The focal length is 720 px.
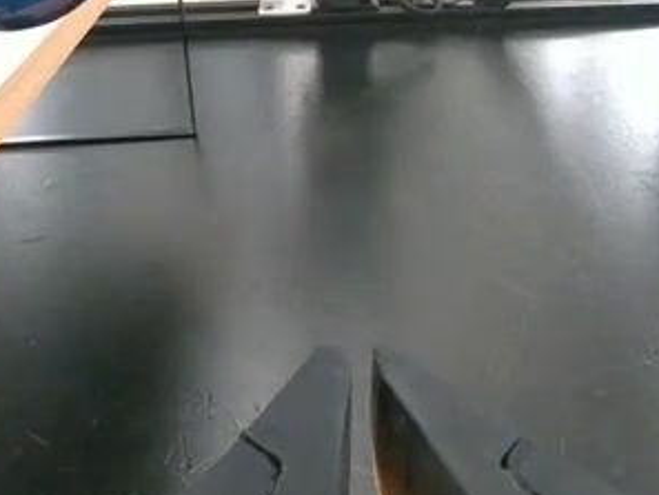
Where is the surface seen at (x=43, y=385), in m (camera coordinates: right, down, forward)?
(-0.118, 0.057, 0.289)

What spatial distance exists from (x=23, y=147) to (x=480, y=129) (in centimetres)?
31.5

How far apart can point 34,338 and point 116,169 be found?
17.1 cm

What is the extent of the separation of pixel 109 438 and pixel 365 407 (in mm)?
97

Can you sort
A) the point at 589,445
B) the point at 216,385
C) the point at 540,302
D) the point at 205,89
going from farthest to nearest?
the point at 205,89
the point at 540,302
the point at 216,385
the point at 589,445

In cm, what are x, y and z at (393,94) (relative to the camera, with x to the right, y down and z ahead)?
(4.8, -11.7, 55.7)

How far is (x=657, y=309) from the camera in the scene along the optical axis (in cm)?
32.5

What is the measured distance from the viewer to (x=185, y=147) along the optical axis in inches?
19.03

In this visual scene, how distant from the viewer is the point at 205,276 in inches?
13.92

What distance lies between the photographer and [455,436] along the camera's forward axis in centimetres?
7.5

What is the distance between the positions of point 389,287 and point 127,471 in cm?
15.0

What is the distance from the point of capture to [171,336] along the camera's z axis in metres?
0.32

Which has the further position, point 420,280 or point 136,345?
point 420,280

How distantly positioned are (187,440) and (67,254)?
0.513 ft

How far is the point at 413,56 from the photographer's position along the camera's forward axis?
2.079ft

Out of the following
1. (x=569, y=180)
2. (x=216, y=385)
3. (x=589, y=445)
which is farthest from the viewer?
(x=569, y=180)

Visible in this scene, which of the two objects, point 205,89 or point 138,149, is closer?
point 138,149

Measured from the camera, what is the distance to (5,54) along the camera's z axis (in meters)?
0.19

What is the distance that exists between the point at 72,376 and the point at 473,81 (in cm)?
40.3

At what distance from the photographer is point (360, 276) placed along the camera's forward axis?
352mm

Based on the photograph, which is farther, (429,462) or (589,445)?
(589,445)

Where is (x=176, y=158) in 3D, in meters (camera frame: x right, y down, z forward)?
(-0.102, -0.058, 0.470)

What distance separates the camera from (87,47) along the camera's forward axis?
676mm
